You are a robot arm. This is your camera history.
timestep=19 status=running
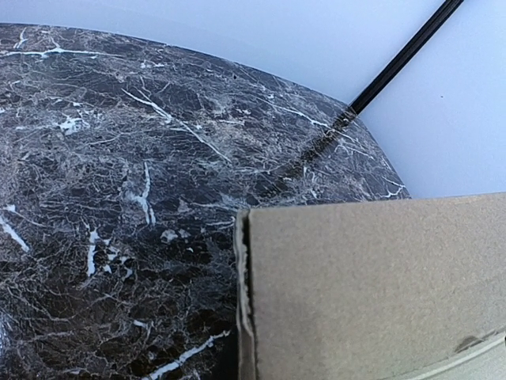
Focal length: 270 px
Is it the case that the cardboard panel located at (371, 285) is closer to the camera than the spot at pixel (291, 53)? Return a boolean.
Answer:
True
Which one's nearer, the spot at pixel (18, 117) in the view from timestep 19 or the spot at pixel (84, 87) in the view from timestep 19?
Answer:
The spot at pixel (18, 117) in the view from timestep 19
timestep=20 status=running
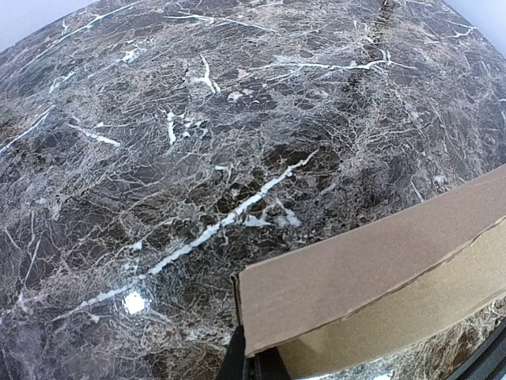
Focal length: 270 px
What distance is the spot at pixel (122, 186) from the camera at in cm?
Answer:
22.3 cm
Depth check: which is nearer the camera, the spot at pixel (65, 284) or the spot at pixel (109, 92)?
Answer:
The spot at pixel (65, 284)
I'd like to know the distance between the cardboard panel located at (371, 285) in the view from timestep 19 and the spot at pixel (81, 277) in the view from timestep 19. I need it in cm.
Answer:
19.7 cm
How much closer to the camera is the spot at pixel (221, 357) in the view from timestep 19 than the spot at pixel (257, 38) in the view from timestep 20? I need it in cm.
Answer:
11.3 cm
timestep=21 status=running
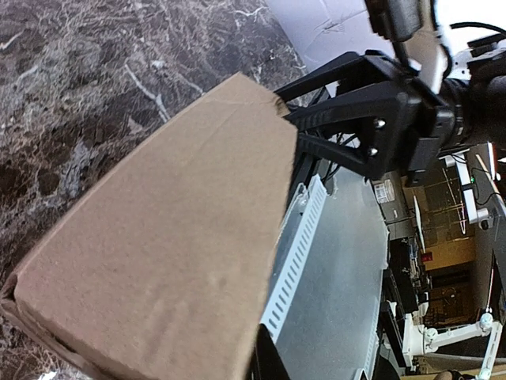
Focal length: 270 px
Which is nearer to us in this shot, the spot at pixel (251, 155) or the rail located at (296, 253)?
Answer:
The spot at pixel (251, 155)
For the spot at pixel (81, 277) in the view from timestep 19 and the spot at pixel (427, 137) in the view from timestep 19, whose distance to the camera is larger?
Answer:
The spot at pixel (427, 137) in the view from timestep 19
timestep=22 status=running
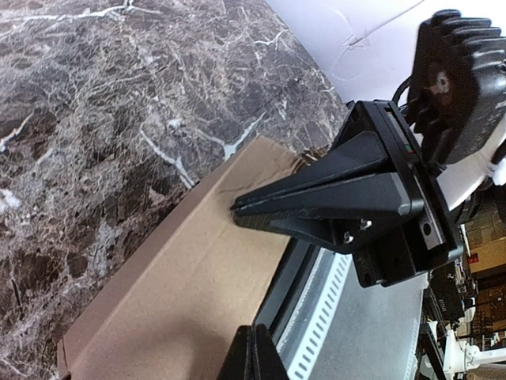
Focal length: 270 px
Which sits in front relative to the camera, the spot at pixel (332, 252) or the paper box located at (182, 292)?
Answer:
The paper box located at (182, 292)
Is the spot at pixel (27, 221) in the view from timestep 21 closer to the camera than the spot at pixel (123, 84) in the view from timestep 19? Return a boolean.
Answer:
True
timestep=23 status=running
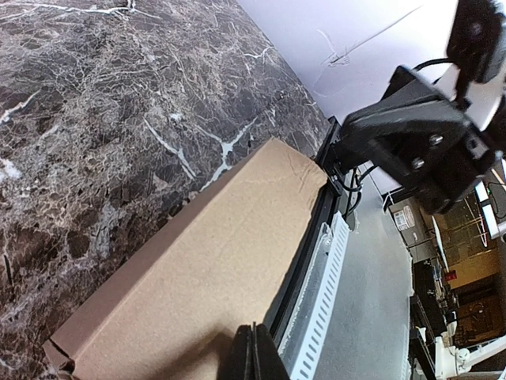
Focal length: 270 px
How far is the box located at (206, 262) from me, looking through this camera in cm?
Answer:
10.2 cm
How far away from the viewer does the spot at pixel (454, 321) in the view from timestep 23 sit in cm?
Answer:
318.0 cm
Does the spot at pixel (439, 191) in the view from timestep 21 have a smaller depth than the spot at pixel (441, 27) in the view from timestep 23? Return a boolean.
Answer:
False
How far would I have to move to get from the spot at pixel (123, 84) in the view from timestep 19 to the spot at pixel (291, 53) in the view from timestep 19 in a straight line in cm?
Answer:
41.2 cm
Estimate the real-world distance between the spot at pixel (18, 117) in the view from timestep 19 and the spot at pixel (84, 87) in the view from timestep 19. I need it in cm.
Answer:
9.5 cm
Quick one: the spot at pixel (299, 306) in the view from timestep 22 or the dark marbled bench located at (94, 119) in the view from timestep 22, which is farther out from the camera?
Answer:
The spot at pixel (299, 306) in the view from timestep 22
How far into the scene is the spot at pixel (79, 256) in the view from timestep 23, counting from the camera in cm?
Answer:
14.3 cm
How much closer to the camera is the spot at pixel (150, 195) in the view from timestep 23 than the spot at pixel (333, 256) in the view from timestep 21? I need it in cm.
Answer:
22.2 cm
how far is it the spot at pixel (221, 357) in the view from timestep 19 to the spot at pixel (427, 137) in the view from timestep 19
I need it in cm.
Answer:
73.5 cm
